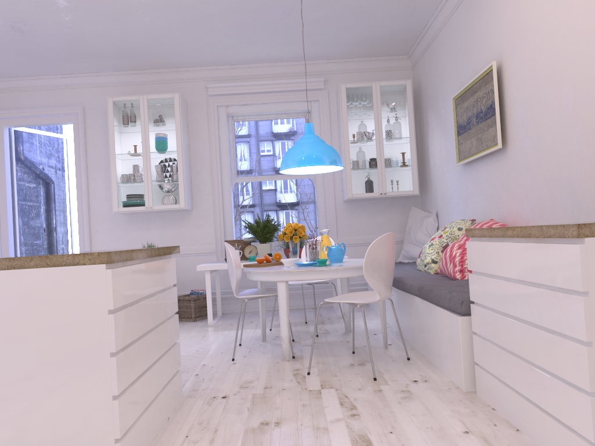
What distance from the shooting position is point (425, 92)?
5734 mm

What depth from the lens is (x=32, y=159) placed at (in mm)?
6650

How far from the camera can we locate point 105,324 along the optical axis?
1872 millimetres

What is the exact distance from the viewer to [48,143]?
6883 mm

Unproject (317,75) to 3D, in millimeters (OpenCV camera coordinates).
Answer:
(242, -1775, 6208)

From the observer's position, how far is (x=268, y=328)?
16.0 ft

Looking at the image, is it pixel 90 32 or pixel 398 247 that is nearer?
pixel 90 32

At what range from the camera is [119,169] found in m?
5.76

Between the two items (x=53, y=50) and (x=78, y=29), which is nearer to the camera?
(x=78, y=29)

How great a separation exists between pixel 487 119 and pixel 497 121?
0.62 feet

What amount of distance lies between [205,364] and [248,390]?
0.76 m

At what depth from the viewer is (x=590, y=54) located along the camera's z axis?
2.65 meters

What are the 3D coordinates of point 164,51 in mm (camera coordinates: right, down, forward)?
(-1438, -1852, 5557)

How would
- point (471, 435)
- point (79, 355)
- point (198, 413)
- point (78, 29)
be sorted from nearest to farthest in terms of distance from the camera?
point (79, 355)
point (471, 435)
point (198, 413)
point (78, 29)

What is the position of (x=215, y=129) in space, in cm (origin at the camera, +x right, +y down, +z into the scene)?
(-99, -112, 618)

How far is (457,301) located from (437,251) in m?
1.50

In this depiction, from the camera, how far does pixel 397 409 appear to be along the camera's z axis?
96.8 inches

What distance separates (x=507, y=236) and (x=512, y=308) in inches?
11.6

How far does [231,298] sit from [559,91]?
4243mm

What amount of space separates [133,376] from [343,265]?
6.28 ft

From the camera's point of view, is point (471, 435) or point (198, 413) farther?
point (198, 413)

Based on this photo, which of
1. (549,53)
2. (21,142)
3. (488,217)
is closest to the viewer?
(549,53)

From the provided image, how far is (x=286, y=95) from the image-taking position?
6191 mm
